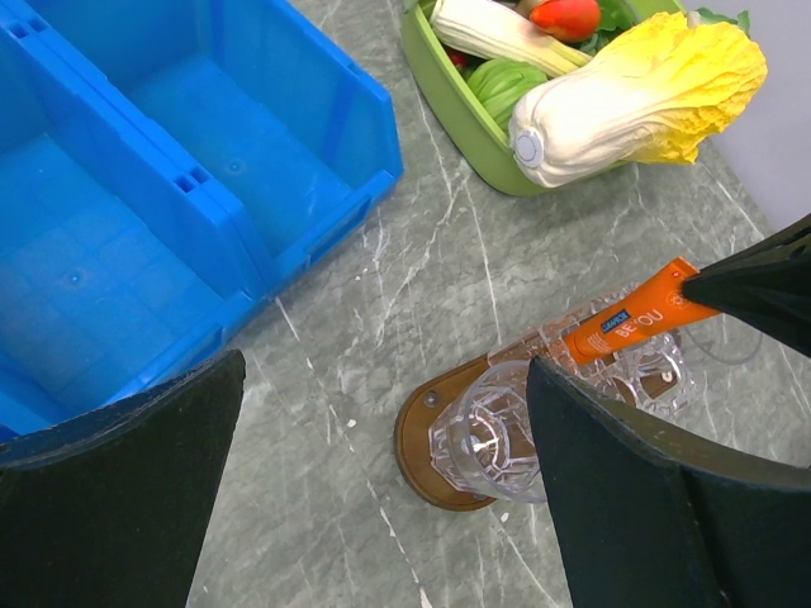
**Question:** How far must I translate sideways so my jaws align with the green vegetable tray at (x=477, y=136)?
A) 68 millimeters left B) 68 millimeters right
**Answer:** B) 68 millimeters right

**Question:** Where does the orange toothpaste tube sit laterally compared with the fingertips?
A) 168 millimeters left B) 168 millimeters right
**Answer:** B) 168 millimeters right

**Question:** How far does the hand have to reach forward to get level with the orange toothpaste tube?
A) 86 millimeters B) 124 millimeters C) 178 millimeters
**Answer:** B) 124 millimeters

**Question:** Robot self-check: advance 700 millimeters in gripper direction; still short of the green vegetable tray?
A) No B) Yes
**Answer:** A) No

